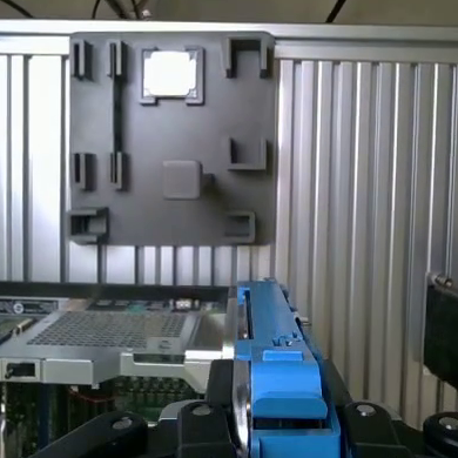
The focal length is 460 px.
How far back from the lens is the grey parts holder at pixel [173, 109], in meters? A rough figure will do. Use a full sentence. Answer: From the lens, the grey parts holder at pixel [173, 109] is about 0.47 meters away.
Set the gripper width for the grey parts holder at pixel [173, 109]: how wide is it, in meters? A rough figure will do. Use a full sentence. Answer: The span of the grey parts holder at pixel [173, 109] from edge to edge is 0.21 meters.
